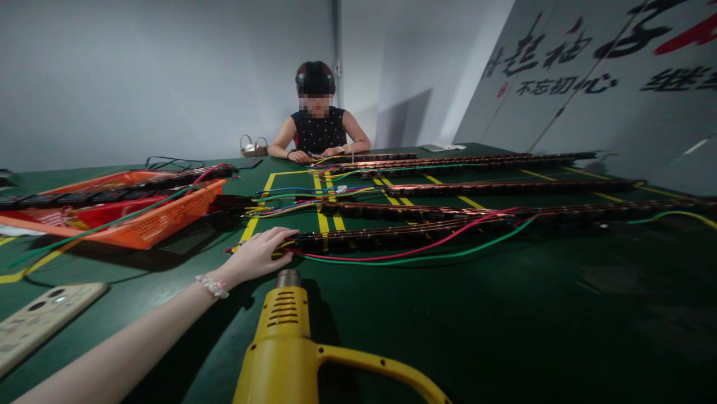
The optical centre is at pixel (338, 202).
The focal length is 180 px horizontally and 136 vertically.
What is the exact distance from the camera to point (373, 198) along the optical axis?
55.5 centimetres

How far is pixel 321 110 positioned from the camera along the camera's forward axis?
3.270 ft

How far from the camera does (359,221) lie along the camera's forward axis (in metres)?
0.450

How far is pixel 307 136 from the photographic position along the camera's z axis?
1.089m

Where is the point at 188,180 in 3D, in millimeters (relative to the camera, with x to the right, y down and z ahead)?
(-412, -81, 493)

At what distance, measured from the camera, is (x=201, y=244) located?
15.08 inches

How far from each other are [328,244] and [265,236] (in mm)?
121

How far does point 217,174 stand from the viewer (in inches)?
19.52

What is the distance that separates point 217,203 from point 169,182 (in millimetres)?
134

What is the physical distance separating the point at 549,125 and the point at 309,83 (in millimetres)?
1178

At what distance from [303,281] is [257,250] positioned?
0.103 metres

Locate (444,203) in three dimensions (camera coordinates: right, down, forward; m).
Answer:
(0.302, 0.004, 0.514)

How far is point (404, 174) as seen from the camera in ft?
2.233

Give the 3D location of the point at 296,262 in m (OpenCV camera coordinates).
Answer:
(-0.077, 0.145, 0.326)

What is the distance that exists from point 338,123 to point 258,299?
1128 mm

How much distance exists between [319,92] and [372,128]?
1632 millimetres

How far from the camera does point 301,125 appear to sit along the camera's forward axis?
104.6 centimetres

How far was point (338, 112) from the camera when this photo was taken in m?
1.028

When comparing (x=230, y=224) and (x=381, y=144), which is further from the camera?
(x=381, y=144)
